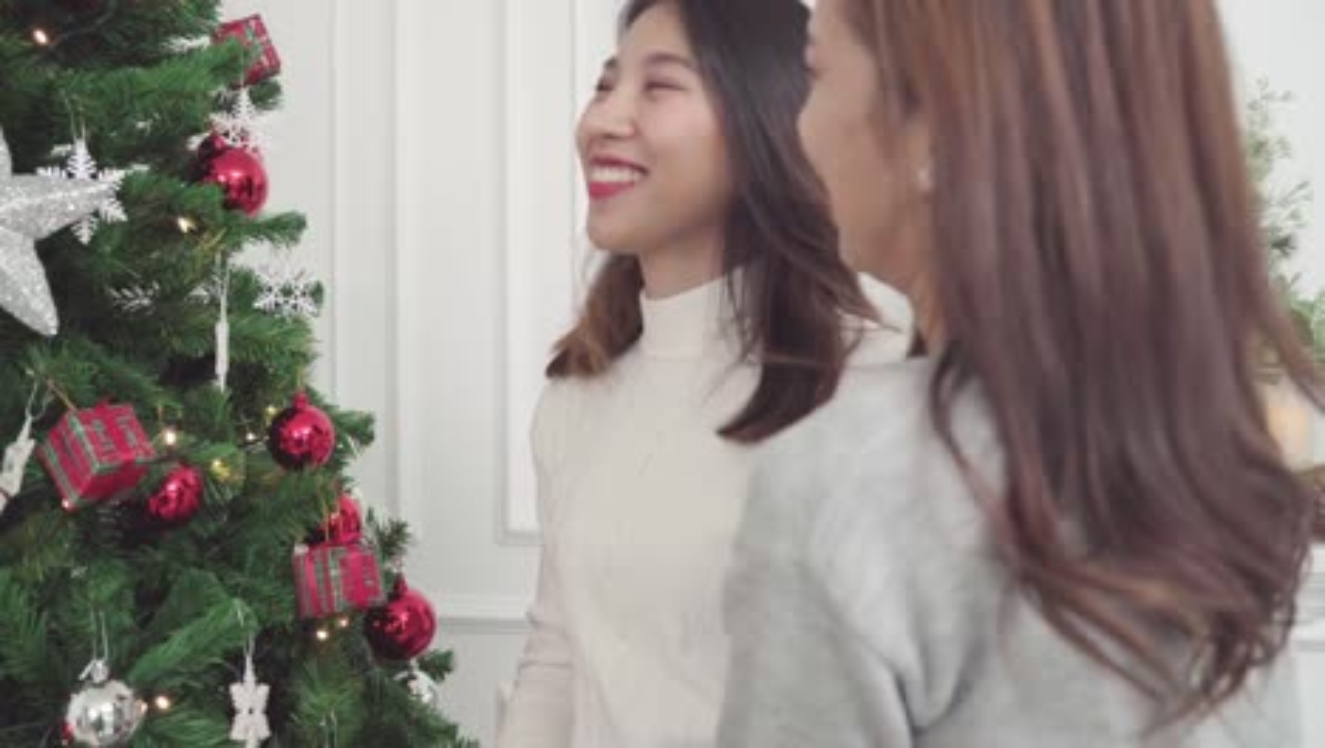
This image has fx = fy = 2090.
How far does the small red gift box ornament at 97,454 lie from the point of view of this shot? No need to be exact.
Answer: 124 centimeters
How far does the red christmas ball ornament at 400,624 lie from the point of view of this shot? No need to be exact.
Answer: 154 centimeters
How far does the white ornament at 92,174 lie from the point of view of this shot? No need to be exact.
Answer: 132 centimeters
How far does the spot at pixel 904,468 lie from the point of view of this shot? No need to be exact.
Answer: 84 centimeters
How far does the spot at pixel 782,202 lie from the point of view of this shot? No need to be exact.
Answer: 133 centimeters
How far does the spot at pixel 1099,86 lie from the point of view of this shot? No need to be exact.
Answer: 84 centimeters
